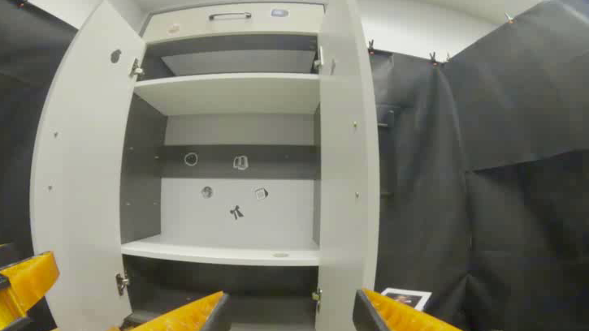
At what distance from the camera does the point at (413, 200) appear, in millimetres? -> Approx. 1074 millimetres
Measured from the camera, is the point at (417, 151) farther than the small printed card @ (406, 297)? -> Yes
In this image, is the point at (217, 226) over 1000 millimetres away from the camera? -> No
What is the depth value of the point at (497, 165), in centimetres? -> Approx. 86.4 centimetres
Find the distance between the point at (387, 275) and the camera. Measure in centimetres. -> Approx. 103.2 centimetres
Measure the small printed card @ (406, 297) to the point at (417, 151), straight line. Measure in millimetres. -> Approx. 731 millimetres
